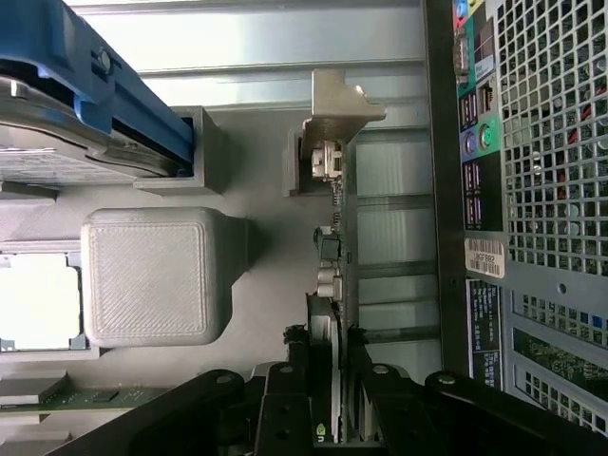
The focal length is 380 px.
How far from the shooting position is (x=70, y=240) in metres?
0.200

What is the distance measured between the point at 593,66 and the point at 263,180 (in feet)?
0.495

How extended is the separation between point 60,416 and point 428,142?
26.4cm

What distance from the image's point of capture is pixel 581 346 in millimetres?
133

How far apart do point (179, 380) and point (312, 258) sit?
0.103 m

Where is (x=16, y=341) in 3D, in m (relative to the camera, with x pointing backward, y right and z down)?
(-0.196, -0.152, 0.058)

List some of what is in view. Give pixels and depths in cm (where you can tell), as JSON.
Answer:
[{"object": "silver bracket", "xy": [337, 100], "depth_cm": 11.8}, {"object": "gpu", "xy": [332, 237]}]

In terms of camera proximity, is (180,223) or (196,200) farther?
(196,200)

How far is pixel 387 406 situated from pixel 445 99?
17.0 centimetres

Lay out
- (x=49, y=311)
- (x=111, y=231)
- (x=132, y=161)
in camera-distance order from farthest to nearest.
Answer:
(x=49, y=311) → (x=132, y=161) → (x=111, y=231)

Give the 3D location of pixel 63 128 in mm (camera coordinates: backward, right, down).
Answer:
(-89, -58, -25)

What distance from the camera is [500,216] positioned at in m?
0.169

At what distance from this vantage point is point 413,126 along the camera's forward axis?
217mm

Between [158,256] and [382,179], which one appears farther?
[382,179]

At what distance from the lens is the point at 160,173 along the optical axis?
6.44 inches

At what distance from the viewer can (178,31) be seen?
8.46 inches

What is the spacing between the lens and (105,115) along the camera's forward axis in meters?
0.093

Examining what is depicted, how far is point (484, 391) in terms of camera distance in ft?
0.311
